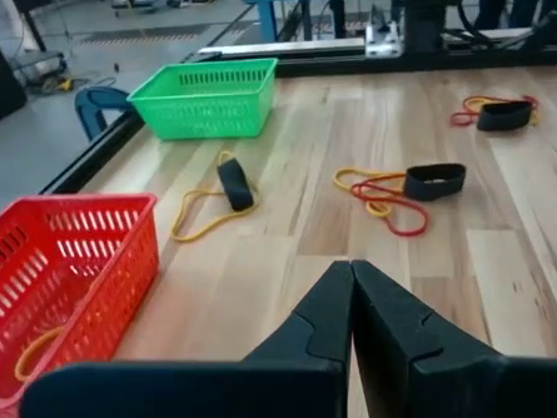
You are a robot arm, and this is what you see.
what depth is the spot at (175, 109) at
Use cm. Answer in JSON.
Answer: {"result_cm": 45.6}
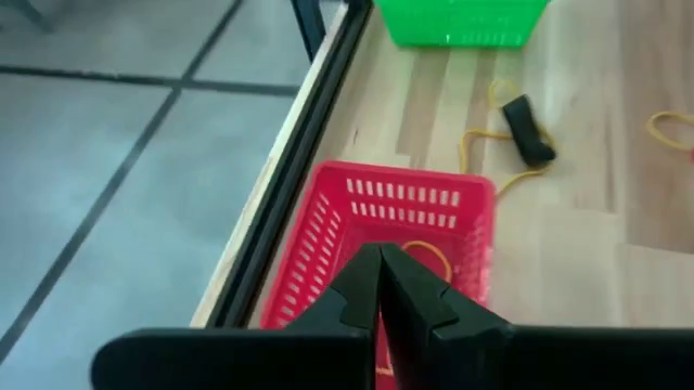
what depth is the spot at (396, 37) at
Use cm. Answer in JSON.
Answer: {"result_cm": 35.3}
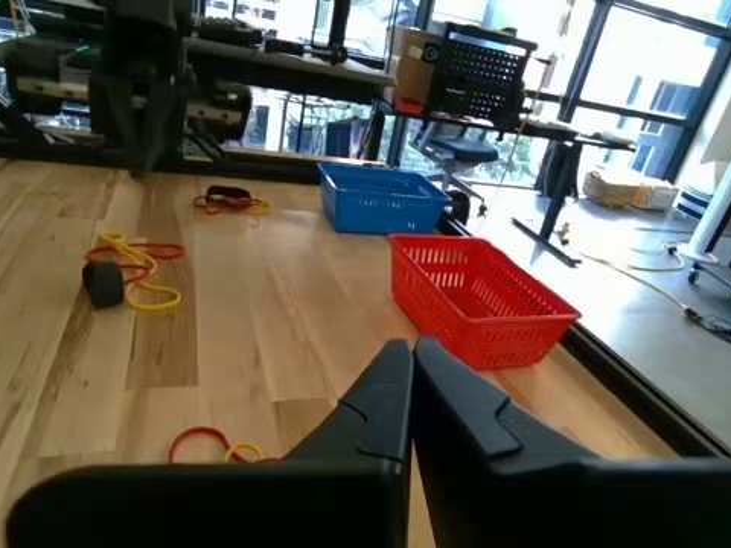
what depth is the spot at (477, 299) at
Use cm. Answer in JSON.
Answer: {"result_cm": 49.7}
